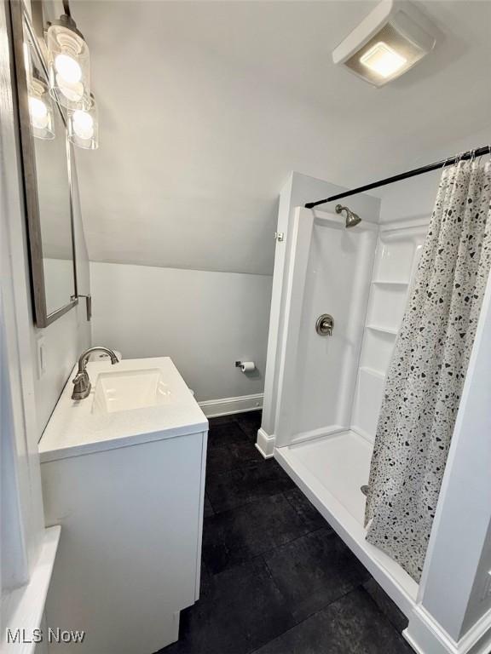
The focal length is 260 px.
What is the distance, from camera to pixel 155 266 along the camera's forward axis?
7.29ft

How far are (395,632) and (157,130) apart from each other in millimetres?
2622

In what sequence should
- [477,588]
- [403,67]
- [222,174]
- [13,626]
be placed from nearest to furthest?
[13,626] < [477,588] < [403,67] < [222,174]

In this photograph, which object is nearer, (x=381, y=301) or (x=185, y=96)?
(x=185, y=96)

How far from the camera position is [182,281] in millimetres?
2346

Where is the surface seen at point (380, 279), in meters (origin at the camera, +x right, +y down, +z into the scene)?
(1.12, -0.39, 2.18)

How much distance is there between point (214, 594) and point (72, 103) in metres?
2.12

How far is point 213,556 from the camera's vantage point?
1377 mm

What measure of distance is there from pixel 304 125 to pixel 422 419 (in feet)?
5.52

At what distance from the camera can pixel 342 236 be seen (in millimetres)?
2031

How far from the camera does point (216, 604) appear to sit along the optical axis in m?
1.18

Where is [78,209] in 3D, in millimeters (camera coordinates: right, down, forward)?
(-1042, -738, 1635)

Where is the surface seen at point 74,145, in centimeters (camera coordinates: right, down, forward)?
(-89, -95, 137)

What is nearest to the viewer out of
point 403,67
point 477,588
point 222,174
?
point 477,588

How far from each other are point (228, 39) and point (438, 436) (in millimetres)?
1897

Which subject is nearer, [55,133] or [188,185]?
[55,133]

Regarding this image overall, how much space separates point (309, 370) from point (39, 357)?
1.79 metres

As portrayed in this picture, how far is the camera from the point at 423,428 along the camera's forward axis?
47.8 inches

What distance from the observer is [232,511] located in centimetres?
164

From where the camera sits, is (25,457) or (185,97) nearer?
(25,457)

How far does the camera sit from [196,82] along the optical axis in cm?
124

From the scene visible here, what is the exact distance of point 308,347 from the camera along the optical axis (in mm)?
2102

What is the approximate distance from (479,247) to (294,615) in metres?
1.77
